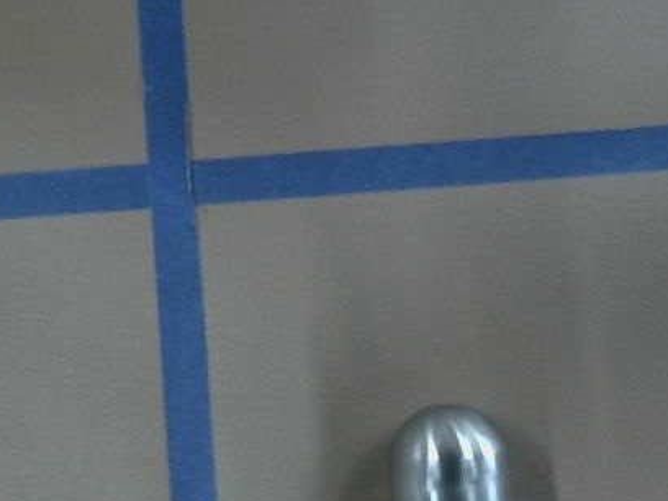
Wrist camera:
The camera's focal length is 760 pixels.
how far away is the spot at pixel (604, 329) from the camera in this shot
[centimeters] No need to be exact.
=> Approx. 16cm.
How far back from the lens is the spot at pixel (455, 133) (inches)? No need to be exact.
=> Approx. 6in.
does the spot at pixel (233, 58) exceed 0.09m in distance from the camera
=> Yes.
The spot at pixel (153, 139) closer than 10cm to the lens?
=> No.
